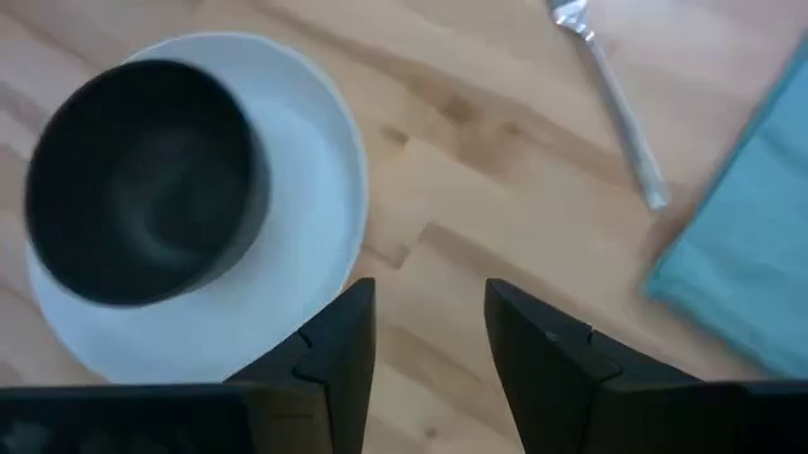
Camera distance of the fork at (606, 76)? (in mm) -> 290
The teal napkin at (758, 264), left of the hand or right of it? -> right
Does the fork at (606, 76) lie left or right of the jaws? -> right
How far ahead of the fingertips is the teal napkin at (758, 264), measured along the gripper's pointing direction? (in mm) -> 128
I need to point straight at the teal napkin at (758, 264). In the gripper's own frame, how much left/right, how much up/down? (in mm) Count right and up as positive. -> 204, -52
